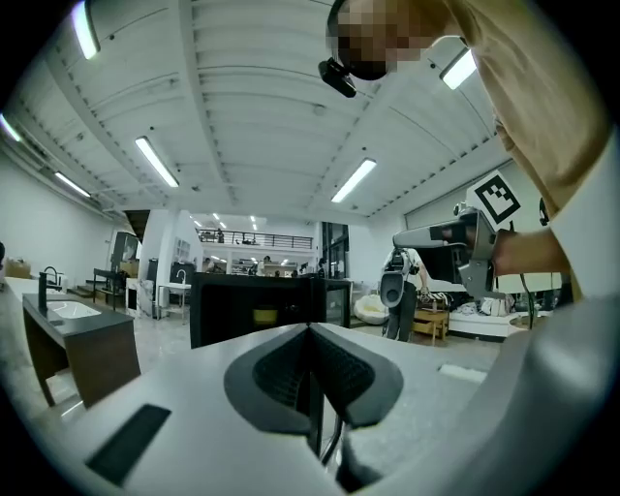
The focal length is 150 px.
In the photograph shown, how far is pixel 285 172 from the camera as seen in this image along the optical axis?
2373 millimetres

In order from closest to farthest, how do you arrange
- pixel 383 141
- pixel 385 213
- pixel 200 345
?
pixel 200 345
pixel 383 141
pixel 385 213

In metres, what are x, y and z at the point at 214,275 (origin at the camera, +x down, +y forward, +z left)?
(0.077, 0.372, 0.272)

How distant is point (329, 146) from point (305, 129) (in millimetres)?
434

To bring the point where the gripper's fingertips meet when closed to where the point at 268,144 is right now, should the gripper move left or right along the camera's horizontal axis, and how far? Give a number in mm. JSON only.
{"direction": "left", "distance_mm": 583}

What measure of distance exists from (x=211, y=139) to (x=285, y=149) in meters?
1.035

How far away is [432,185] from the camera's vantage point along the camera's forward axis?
220.3 cm

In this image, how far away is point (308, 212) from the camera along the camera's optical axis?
12.144 ft

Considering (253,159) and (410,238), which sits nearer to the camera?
(410,238)

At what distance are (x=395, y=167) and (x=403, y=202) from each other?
3.743 feet

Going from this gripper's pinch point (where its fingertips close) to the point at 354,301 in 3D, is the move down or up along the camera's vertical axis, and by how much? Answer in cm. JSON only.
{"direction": "down", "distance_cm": 143.2}

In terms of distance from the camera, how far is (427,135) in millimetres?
1354

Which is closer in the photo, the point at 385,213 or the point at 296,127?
the point at 296,127

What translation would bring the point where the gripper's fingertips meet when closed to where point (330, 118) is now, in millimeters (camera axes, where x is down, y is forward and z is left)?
(-1591, 1269, -238)

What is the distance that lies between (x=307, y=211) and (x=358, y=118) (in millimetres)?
2509

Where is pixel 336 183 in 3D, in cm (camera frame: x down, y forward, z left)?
(-123.2, 259.6, -50.2)

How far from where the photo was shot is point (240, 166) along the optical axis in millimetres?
2126

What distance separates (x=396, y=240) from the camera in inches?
8.16

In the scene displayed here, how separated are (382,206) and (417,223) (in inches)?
38.50

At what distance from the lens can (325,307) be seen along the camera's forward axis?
1.346 feet

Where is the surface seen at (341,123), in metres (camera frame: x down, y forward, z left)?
(-1.524, 1.434, -0.382)

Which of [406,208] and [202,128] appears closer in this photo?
[202,128]

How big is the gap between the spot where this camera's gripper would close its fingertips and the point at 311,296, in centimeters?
32.2

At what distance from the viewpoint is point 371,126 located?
1402mm

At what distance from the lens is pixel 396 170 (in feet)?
7.091

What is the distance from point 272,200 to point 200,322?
3266 mm

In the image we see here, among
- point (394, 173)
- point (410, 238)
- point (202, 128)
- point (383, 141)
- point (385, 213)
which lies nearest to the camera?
point (410, 238)
